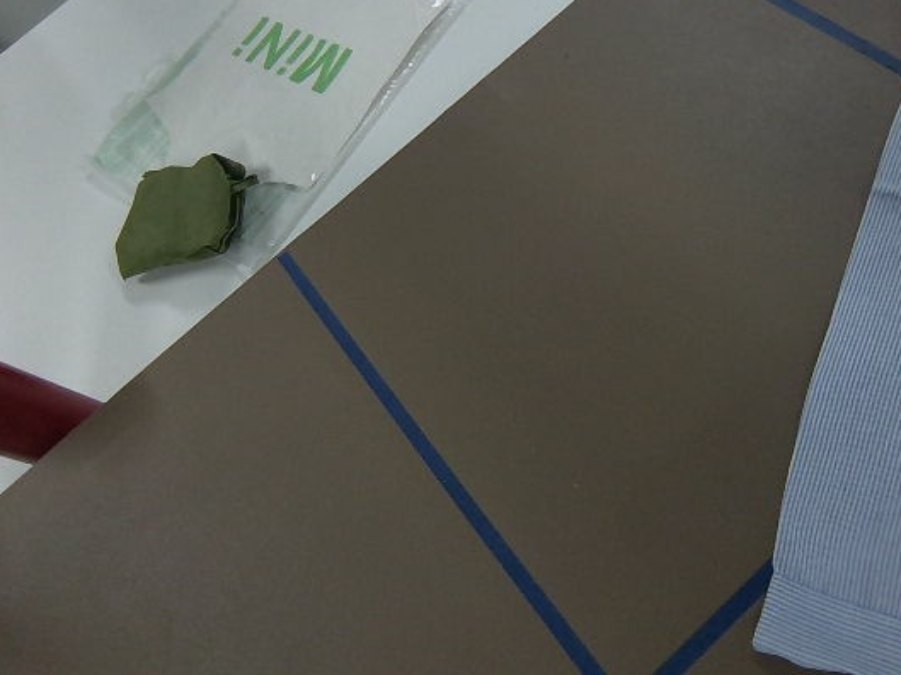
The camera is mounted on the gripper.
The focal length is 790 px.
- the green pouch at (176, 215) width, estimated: 123 mm.
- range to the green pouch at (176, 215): 747 mm.
